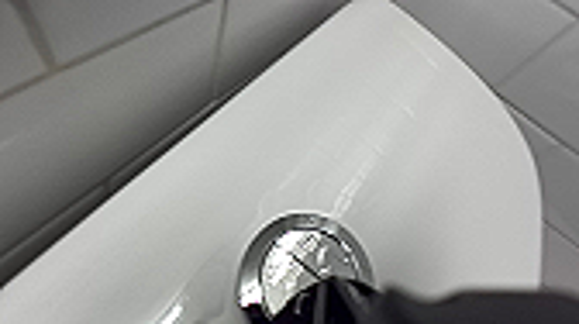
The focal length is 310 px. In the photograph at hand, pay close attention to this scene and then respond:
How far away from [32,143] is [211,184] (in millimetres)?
97

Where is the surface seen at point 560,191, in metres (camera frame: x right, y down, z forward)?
(0.283, 0.022, 0.316)

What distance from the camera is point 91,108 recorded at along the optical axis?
0.508 feet

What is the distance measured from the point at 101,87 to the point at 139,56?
0.024m

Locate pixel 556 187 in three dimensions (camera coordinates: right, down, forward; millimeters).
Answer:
(279, 18, 316)

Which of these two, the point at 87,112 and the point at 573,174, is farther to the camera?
the point at 573,174

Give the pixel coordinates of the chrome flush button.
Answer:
[298, 260]

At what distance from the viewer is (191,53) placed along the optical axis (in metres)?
0.189

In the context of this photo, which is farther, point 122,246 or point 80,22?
point 122,246

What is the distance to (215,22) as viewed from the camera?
186 millimetres

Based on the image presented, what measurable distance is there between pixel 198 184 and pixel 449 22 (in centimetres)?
28.1

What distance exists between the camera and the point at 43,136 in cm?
14.3

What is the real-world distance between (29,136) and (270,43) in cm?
19.0

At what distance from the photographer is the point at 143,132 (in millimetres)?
207

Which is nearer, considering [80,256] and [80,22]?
[80,22]

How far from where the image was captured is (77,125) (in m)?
0.156

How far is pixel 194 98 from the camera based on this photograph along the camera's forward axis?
229 millimetres

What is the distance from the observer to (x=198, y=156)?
0.212m
